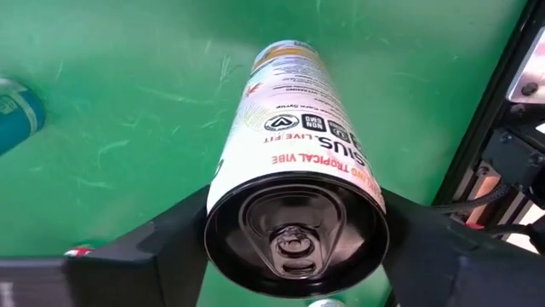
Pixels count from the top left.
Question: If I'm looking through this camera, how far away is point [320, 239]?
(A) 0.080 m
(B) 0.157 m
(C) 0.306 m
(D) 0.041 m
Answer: (A) 0.080 m

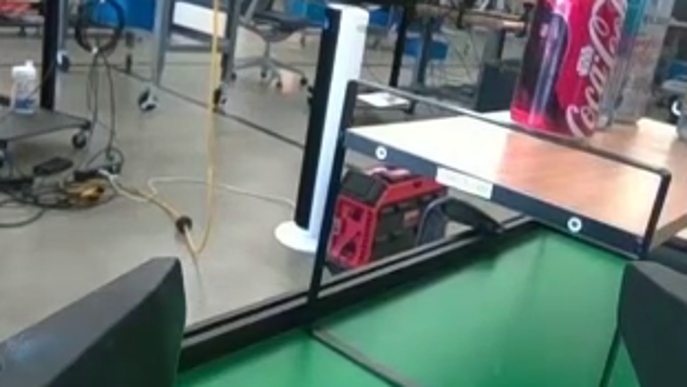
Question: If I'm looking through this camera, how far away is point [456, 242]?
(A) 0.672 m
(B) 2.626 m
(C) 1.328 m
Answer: (A) 0.672 m

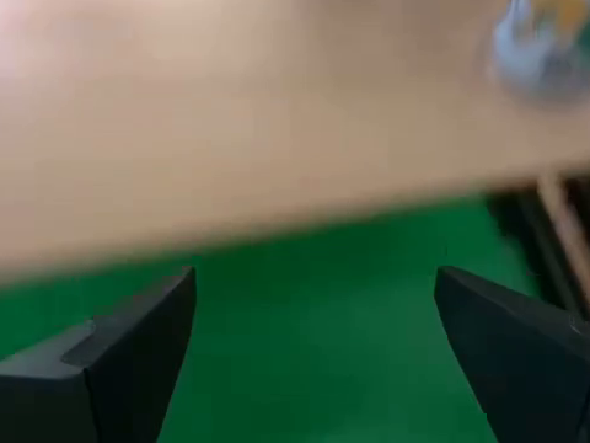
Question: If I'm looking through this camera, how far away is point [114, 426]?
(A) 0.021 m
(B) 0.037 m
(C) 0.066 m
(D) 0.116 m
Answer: (C) 0.066 m

